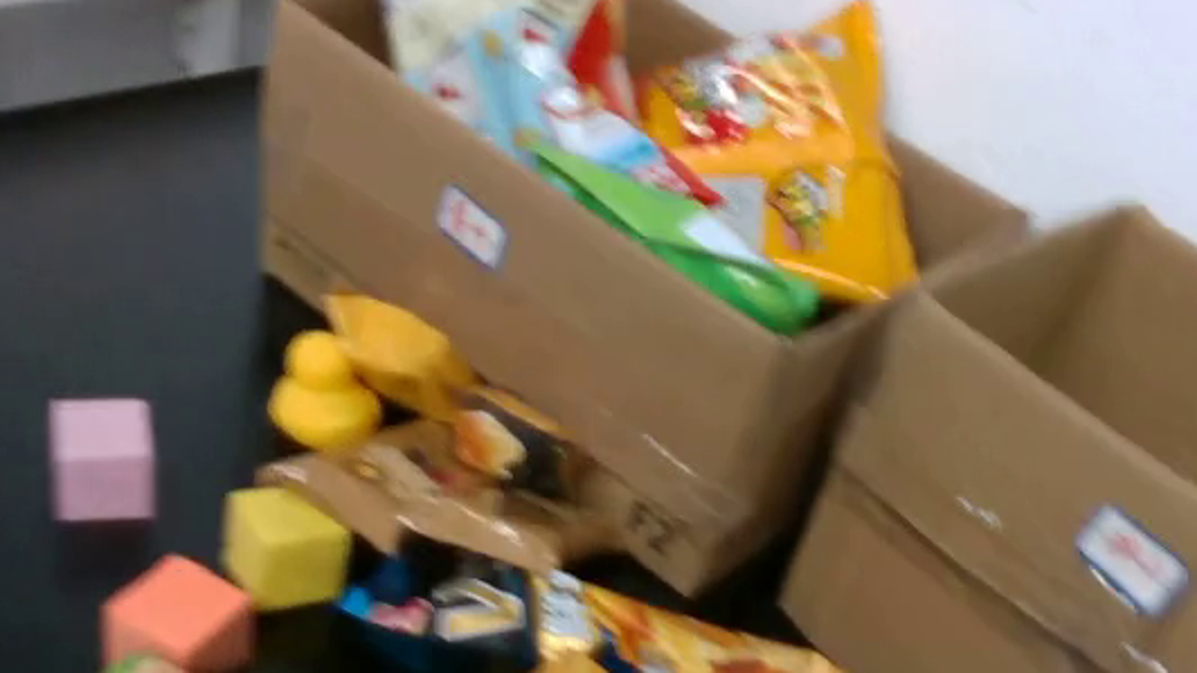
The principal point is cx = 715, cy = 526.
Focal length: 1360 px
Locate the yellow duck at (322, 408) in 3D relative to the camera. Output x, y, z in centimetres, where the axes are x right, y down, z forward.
-17.6, -5.3, 61.5

